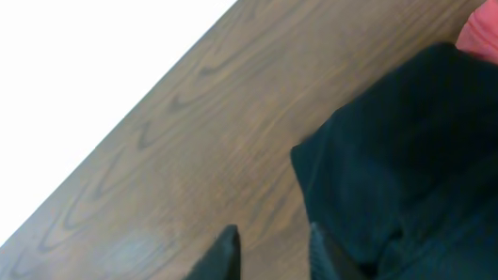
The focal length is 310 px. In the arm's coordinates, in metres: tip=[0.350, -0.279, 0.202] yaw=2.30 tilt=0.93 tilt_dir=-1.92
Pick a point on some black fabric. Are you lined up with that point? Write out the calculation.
Black fabric: at (436, 166)
Spot straight below the gripper: (393, 249)
Gap right in the picture: about 0.037 m
Gap up in the picture: about 0.057 m
Picture right, in the arm's axes = (cos(yaw), sin(yaw)) = (cos(2.30), sin(2.30)) = (-0.666, 0.746)
Picture up, in the arm's axes = (-sin(yaw), cos(yaw)) = (-0.746, -0.666)
Move = gap right * picture right + gap up * picture up = 0.037 * (-0.666, 0.746) + 0.057 * (-0.746, -0.666) = (-0.067, -0.010) m
Target = tip + move = (0.350, -0.279) + (-0.067, -0.010) = (0.283, -0.289) m
Distance to move = sqrt((-0.067)^2 + (-0.010)^2) = 0.068 m
Lined up (within 0.02 m)? 0.068 >= 0.02, so no
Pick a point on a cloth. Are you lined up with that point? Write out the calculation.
Cloth: at (494, 38)
Spot straight below the gripper: (393, 249)
Gap right in the picture: about 0.092 m
Gap up in the picture: about 0.146 m
Picture right, in the arm's axes = (cos(yaw), sin(yaw)) = (cos(2.30), sin(2.30)) = (-0.666, 0.746)
Picture up, in the arm's axes = (-sin(yaw), cos(yaw)) = (-0.746, -0.666)
Move = gap right * picture right + gap up * picture up = 0.092 * (-0.666, 0.746) + 0.146 * (-0.746, -0.666) = (-0.170, -0.029) m
Target = tip + move = (0.350, -0.279) + (-0.170, -0.029) = (0.180, -0.308) m
Distance to move = sqrt((-0.170)^2 + (-0.029)^2) = 0.172 m
Lined up (within 0.02 m)? 0.172 >= 0.02, so no
